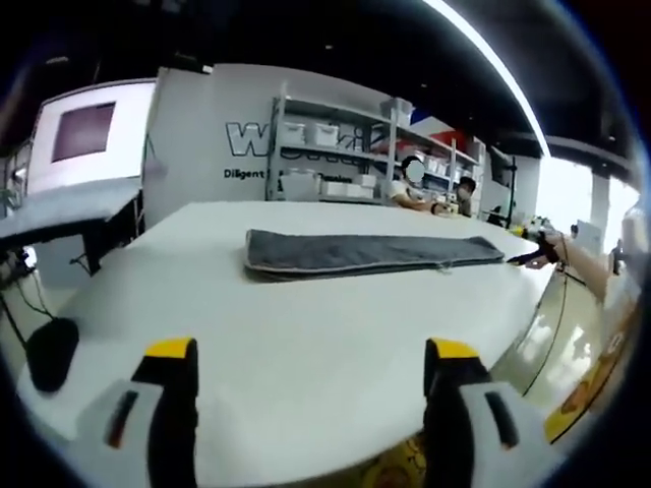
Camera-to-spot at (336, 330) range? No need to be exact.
~0.2 meters
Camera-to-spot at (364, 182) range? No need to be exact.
~2.6 meters
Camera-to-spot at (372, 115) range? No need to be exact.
~2.3 meters
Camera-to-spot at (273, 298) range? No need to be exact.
~0.3 meters
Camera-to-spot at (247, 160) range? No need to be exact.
~2.5 meters
